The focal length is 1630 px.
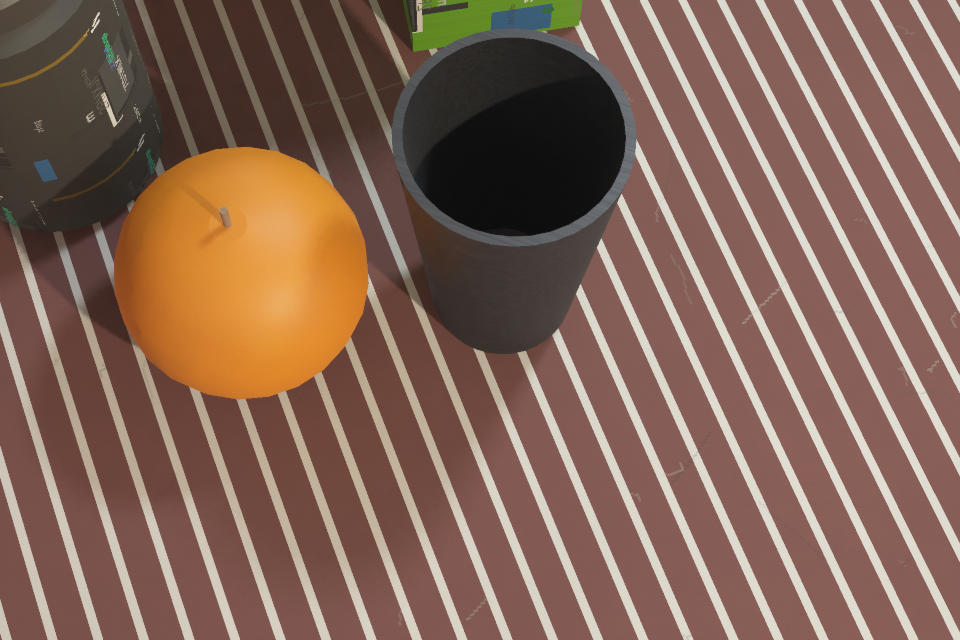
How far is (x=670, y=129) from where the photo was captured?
1.938 feet

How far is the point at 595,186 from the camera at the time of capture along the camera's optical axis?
504mm

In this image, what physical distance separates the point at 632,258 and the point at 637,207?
20 mm

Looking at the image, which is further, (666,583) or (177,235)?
(666,583)

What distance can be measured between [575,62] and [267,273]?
0.111 meters

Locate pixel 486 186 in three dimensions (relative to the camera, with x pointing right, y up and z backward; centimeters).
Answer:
(0.2, 4.5, -54.4)

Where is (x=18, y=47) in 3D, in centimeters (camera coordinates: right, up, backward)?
(-13.0, 7.7, -46.1)

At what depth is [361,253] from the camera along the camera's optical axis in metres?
0.519

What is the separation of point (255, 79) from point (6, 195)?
0.341ft

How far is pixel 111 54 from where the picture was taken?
501 mm

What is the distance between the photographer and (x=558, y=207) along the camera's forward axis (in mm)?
542

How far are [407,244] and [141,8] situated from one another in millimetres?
138

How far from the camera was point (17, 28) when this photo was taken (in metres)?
0.459

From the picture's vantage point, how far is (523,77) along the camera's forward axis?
0.489m

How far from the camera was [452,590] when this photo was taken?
1.733ft

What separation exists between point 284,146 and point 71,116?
0.100m

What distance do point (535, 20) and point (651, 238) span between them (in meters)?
0.093

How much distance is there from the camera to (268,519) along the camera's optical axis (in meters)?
0.536

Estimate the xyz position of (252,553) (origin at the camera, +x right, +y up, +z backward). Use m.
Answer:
(-0.074, -0.076, -0.531)

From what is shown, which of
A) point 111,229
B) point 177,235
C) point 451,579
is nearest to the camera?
point 177,235

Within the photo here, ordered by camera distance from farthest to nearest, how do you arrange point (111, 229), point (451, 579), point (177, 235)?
point (111, 229)
point (451, 579)
point (177, 235)
